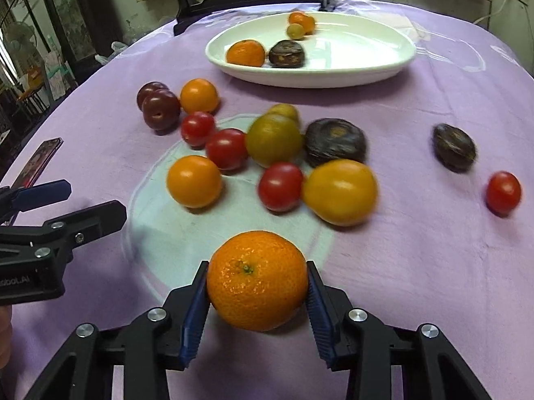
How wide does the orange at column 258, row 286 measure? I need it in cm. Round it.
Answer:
Roughly 4 centimetres.
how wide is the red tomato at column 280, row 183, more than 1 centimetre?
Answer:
yes
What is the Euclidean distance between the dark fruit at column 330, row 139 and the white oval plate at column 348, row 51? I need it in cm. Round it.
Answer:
They're about 20 centimetres apart.
